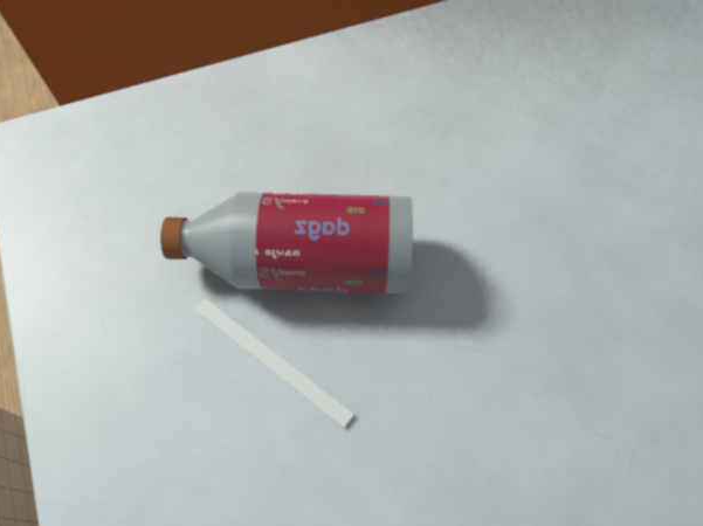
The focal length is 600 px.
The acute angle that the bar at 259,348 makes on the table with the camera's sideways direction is 38 deg.
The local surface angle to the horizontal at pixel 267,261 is 51 deg.
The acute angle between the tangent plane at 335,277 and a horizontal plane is 72 deg.
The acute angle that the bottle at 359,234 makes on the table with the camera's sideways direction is 2 deg.
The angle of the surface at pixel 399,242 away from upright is 64 deg.
